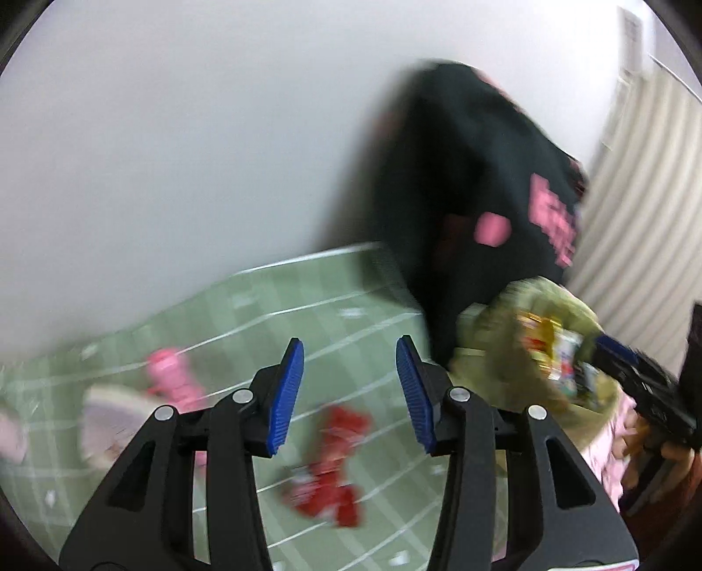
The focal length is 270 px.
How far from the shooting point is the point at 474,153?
20.3 centimetres

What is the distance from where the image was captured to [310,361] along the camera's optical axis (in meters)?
0.227

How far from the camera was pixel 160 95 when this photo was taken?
0.108m

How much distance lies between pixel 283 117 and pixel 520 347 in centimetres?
29.3

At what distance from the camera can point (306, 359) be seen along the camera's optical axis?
0.227 meters

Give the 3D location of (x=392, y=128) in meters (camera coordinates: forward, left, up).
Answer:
(0.217, -0.041, 0.140)

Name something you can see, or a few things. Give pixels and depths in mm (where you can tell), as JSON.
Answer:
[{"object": "bag", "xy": [496, 364], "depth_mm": 243}, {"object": "red wrapper", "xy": [331, 467], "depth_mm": 177}, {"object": "green checked sheet", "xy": [307, 316], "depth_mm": 244}, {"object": "pale packet", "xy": [110, 421]}]

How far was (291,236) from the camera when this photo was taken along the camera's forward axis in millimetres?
259

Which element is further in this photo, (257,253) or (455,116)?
(257,253)

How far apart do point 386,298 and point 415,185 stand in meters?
0.122

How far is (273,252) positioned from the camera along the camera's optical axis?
0.259 meters

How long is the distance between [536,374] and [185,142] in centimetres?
34.7

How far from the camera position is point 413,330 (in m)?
0.271

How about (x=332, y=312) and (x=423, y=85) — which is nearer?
(x=423, y=85)

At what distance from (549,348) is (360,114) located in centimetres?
31.1

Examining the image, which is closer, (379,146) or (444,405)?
(444,405)

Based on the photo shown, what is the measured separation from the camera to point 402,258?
0.264 metres

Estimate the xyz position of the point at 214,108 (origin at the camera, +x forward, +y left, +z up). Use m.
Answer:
(0.138, 0.091, 0.117)
